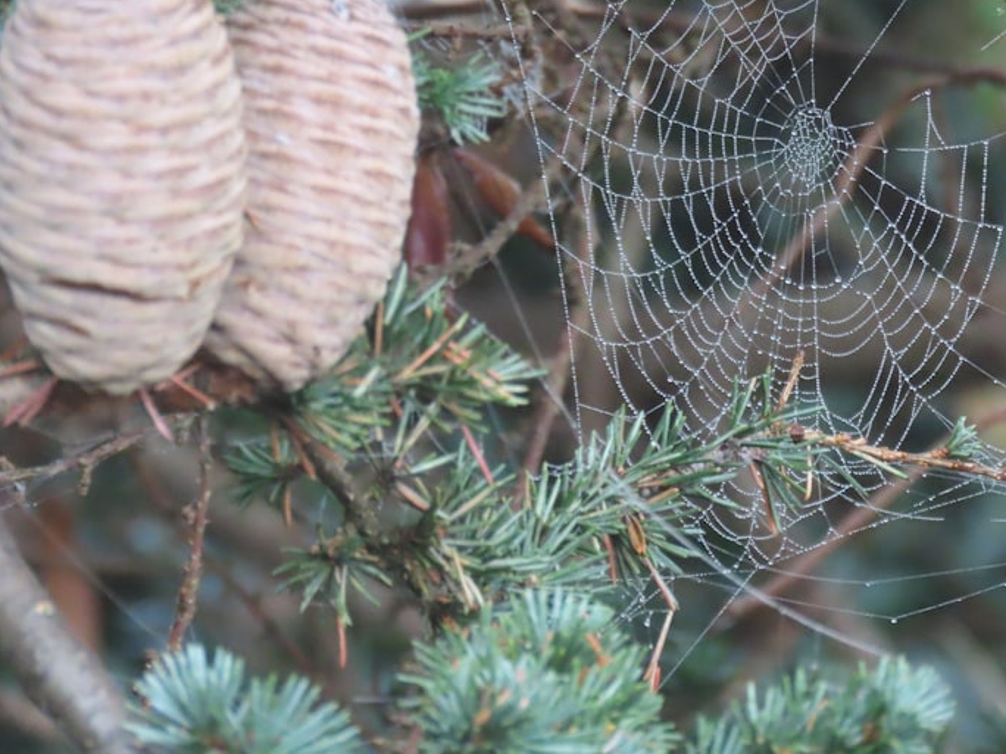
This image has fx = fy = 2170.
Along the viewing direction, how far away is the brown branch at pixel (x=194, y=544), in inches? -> 16.9in
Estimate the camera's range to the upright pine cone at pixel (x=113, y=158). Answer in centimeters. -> 37.0cm
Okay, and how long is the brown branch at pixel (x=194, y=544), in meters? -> 0.046m
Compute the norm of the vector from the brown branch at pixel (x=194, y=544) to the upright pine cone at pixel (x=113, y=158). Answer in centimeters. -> 9.6cm
